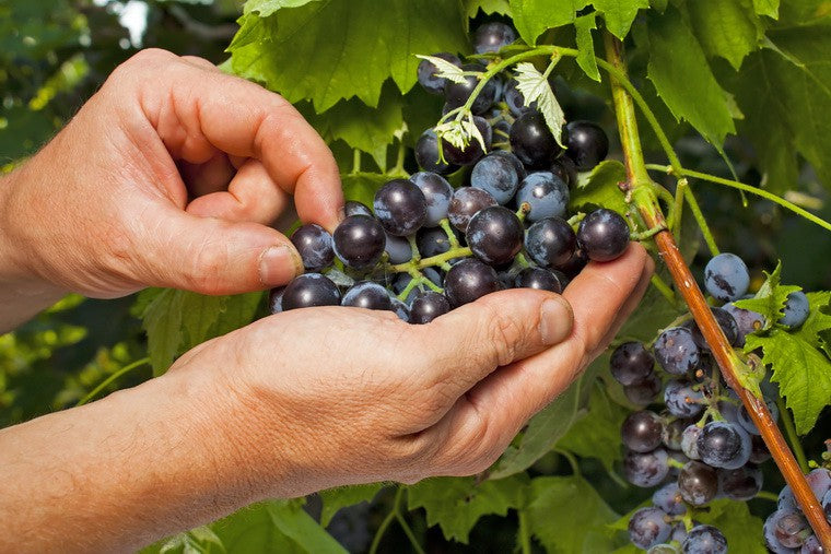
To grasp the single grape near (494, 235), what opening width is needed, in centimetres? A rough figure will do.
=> 2 centimetres
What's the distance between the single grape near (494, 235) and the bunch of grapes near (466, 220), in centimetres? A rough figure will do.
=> 2 centimetres
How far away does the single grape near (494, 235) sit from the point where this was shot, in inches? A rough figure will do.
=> 21 inches
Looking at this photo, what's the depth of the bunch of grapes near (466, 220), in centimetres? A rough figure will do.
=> 55 centimetres
